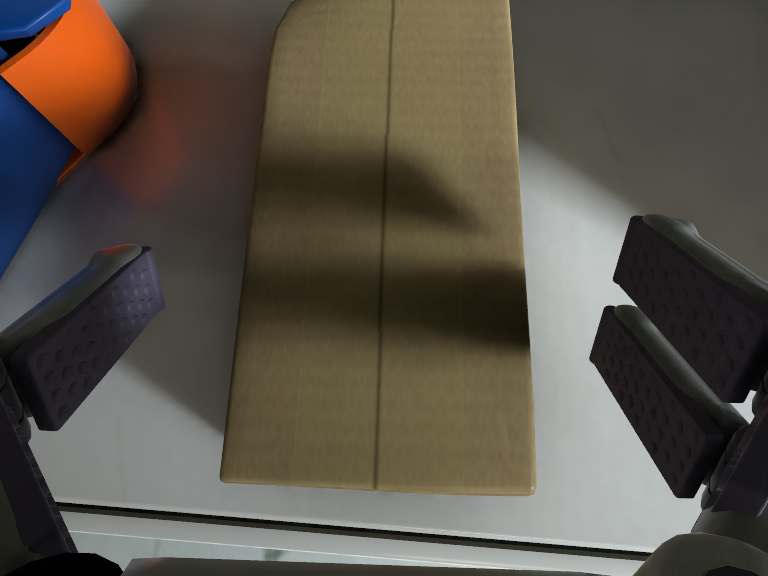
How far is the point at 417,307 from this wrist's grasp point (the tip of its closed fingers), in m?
0.02

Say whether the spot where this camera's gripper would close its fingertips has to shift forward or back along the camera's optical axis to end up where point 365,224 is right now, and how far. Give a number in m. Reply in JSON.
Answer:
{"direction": "forward", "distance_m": 0.024}

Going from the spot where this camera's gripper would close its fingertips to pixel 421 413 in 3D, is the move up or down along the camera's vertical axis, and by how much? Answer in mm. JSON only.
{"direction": "down", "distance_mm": 37}

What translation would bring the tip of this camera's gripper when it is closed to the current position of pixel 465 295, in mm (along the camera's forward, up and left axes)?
(17, -3, -25)

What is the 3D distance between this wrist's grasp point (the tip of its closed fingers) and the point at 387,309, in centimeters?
1.8

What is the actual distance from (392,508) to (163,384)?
0.342ft

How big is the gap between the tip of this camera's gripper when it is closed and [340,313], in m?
0.02

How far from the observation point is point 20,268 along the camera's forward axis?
8.32 inches

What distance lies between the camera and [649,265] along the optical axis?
0.11 meters

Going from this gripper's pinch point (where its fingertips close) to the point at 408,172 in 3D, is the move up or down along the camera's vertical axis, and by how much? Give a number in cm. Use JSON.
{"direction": "up", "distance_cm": 3.7}

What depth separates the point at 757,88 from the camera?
0.795ft

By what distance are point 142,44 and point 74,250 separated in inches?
4.46

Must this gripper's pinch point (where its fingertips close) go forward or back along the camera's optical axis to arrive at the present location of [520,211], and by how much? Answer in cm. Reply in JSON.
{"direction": "forward", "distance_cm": 2.6}

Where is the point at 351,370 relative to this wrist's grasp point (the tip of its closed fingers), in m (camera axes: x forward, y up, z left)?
(0.011, -0.025, 0.009)

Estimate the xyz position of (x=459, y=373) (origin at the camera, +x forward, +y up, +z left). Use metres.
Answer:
(0.141, -0.025, -0.022)

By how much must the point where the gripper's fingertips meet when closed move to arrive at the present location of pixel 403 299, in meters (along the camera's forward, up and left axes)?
(0.017, -0.005, -0.006)

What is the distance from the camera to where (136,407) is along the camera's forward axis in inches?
7.67

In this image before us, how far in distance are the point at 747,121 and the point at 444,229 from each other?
190mm

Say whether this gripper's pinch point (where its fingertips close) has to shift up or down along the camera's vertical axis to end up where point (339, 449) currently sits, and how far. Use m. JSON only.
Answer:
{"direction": "down", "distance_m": 0.046}

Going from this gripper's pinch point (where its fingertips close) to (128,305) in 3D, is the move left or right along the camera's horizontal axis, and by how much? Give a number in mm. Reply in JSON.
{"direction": "left", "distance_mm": 61}
